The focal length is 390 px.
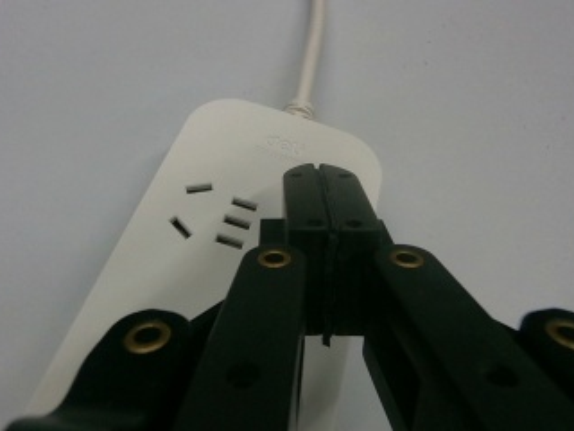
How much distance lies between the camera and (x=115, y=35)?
19.0 centimetres

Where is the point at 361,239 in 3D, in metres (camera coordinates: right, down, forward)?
(0.016, 0.005, 0.082)

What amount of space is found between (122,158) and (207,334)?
4.31 inches

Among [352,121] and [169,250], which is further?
[352,121]

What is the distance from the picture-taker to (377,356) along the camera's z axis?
0.254 ft

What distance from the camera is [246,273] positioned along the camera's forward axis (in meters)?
0.07

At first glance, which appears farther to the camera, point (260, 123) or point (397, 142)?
point (397, 142)

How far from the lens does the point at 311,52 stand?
0.18 metres

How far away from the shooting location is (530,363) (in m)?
0.05

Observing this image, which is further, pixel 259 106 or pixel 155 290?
pixel 259 106

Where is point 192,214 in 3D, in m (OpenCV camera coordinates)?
(-0.027, 0.000, 0.111)

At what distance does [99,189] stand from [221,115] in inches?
2.26

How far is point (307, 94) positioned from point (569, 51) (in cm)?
18.9

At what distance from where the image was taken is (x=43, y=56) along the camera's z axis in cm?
17.8

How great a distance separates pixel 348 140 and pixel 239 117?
3.8cm

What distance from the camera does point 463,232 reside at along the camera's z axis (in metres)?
0.16

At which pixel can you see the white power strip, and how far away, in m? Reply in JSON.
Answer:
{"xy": [214, 243], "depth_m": 0.108}

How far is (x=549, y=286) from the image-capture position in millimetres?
156
